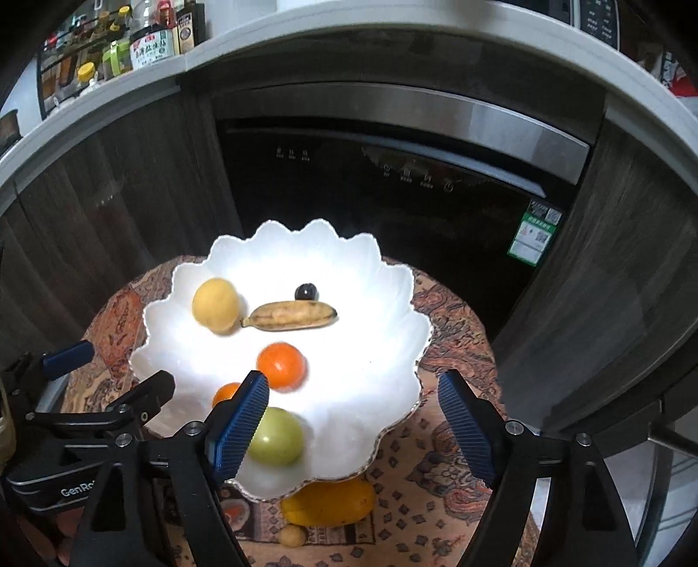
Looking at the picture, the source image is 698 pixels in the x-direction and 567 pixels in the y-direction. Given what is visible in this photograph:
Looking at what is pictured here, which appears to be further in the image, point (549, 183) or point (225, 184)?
point (225, 184)

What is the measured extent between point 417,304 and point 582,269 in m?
0.232

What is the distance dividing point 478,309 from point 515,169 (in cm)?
23.6

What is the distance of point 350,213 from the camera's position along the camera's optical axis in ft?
1.339

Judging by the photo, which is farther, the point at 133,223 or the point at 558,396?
the point at 558,396

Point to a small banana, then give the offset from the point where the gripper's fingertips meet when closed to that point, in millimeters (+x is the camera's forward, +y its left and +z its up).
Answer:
(290,315), offset (138, 64, 21)

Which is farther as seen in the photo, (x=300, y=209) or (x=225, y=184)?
(x=225, y=184)

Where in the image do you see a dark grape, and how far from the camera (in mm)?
(306, 291), 290 mm

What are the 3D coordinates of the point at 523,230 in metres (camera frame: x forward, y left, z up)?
(0.273, -0.208, 0.085)

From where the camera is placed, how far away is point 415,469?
0.649 ft

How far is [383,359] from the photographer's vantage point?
0.247m

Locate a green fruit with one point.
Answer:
(277,436)

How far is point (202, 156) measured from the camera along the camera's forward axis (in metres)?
0.448

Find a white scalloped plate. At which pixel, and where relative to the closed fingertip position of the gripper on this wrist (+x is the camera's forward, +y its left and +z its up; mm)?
(362, 340), offset (144, -9, -5)

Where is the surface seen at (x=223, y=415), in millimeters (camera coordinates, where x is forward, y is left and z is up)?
(79, 45, -40)

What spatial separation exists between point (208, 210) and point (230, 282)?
1.238 feet

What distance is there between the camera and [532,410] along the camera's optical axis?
0.515 meters

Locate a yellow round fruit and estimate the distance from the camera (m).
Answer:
(216, 305), 0.248 m

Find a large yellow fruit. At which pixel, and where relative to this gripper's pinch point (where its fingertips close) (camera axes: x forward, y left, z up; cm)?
[327,506], offset (2.6, 1.9, -11.5)

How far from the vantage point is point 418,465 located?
200mm

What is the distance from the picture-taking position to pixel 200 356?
0.259m

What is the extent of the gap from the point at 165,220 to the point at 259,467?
0.512 m

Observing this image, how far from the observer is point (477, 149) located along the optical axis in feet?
0.796
